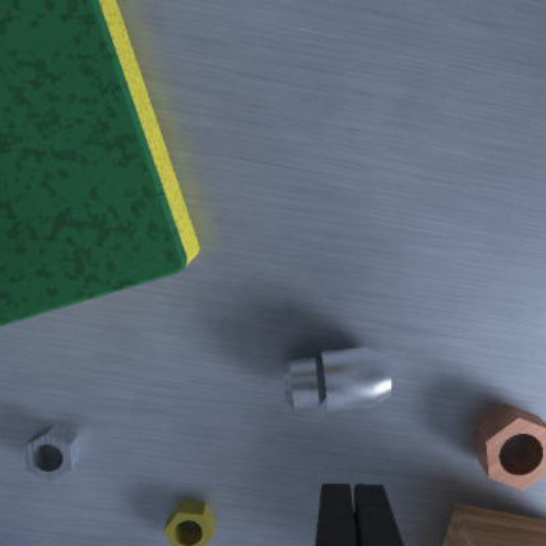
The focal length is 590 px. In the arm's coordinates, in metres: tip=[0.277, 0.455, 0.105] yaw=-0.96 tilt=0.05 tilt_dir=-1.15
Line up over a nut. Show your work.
Nut: pixel (193, 514)
Where the gripper would land: (328, 406)
Gap right in the picture ≈ -0.049 m
Gap up in the picture ≈ -0.047 m
Picture right, in the arm's axes = (cos(yaw), sin(yaw)) = (cos(-0.96), sin(-0.96)) = (0.574, -0.819)
Picture up, in the arm's axes = (-sin(yaw), cos(yaw)) = (0.819, 0.574)
Move = gap right × picture right + gap up × picture up = -0.049 × (0.574, -0.819) + (-0.047) × (0.819, 0.574) = (-0.067, 0.013) m
Target = tip + move = (0.277, 0.455) + (-0.067, 0.013) = (0.210, 0.468) m
Distance to move = √((-0.067)² + 0.013²) = 0.068 m
Lined up to begin with (within 0.02 m)? 0.068 ≥ 0.02, so no
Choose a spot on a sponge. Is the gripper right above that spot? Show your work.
Sponge: pixel (15, 150)
Where the gripper would land: (328, 406)
Gap right in the picture ≈ -0.092 m
Gap up in the picture ≈ 0.085 m
Picture right, in the arm's axes = (cos(yaw), sin(yaw)) = (cos(-0.96), sin(-0.96)) = (0.574, -0.819)
Picture up, in the arm's axes = (-sin(yaw), cos(yaw)) = (0.819, 0.574)
Move = gap right × picture right + gap up × picture up = -0.092 × (0.574, -0.819) + 0.085 × (0.819, 0.574) = (0.017, 0.124) m
Target = tip + move = (0.277, 0.455) + (0.017, 0.124) = (0.294, 0.579) m
Distance to move = √(0.017² + 0.124²) = 0.125 m
Lined up (within 0.02 m)? 0.125 ≥ 0.02, so no
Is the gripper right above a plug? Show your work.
Plug: pixel (338, 379)
Where the gripper would land: (328, 406)
Gap right in the picture ≈ 0.003 m
Gap up in the picture ≈ 0.010 m
Picture right, in the arm's axes = (cos(yaw), sin(yaw)) = (cos(-0.96), sin(-0.96)) = (0.574, -0.819)
Picture up, in the arm's axes = (-sin(yaw), cos(yaw)) = (0.819, 0.574)
Move = gap right × picture right + gap up × picture up = 0.003 × (0.574, -0.819) + 0.010 × (0.819, 0.574) = (0.010, 0.003) m
Target = tip + move = (0.277, 0.455) + (0.010, 0.003) = (0.287, 0.458) m
Distance to move = √(0.010² + 0.003²) = 0.010 m
Lined up (within 0.02 m)? 0.010 < 0.02, so yes
